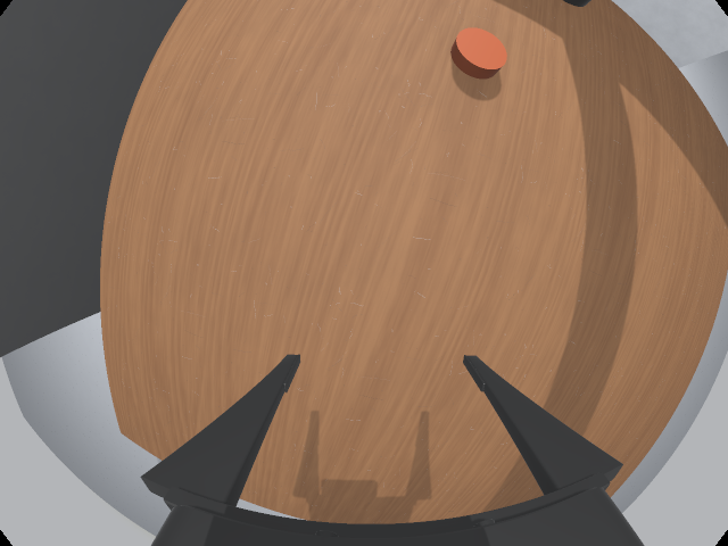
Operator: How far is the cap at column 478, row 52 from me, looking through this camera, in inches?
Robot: 5.9 inches
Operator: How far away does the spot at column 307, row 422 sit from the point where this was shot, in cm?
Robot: 22.7 centimeters
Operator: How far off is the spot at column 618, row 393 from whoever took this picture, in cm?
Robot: 22.2 centimeters
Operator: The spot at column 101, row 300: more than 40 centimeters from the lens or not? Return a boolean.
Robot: false
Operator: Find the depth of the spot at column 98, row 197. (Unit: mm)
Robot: 406 millimeters
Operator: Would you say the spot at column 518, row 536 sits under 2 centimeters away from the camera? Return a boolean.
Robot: false
